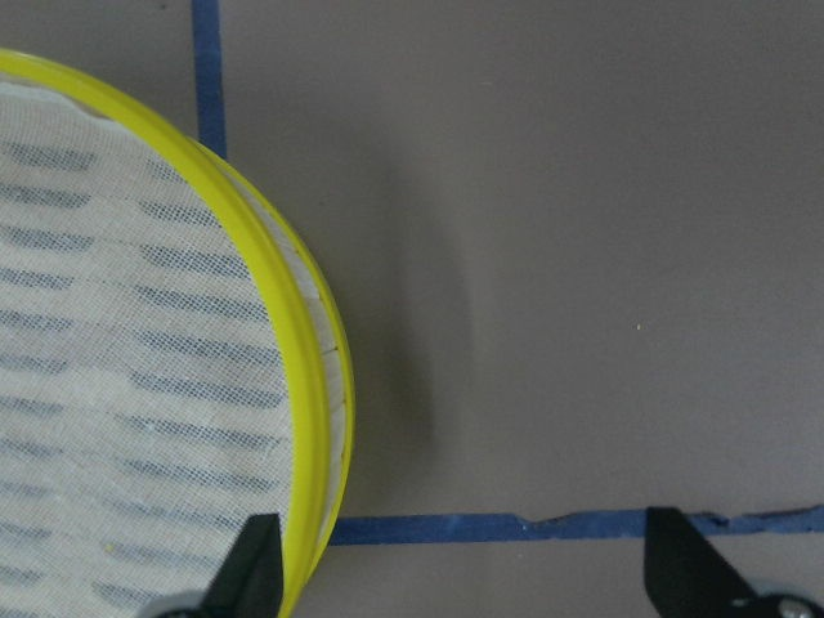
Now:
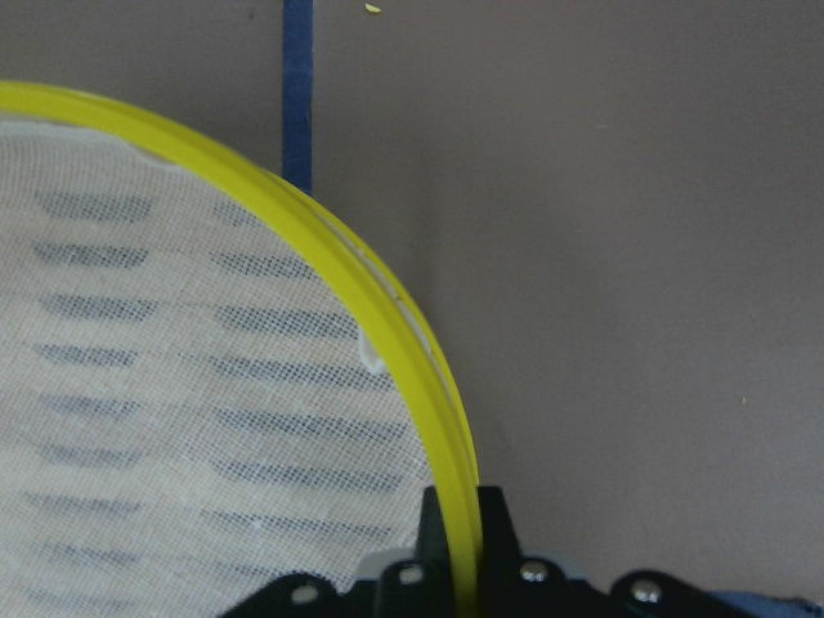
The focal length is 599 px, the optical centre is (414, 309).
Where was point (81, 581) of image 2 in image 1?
out of view
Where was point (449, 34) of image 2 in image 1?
out of view
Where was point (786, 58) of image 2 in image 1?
out of view
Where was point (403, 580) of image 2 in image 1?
on the gripper
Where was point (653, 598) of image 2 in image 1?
on the gripper
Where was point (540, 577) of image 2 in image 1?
on the gripper
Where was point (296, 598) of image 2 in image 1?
on the gripper
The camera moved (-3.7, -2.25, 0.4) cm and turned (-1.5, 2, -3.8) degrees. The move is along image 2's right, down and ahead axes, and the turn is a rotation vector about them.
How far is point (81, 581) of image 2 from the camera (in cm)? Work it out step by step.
Match in image 1: out of view, so can't triangulate
Estimated depth ≈ 19.6 cm
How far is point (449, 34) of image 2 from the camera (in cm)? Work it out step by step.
Match in image 1: out of view, so can't triangulate
Estimated depth ≈ 21.6 cm
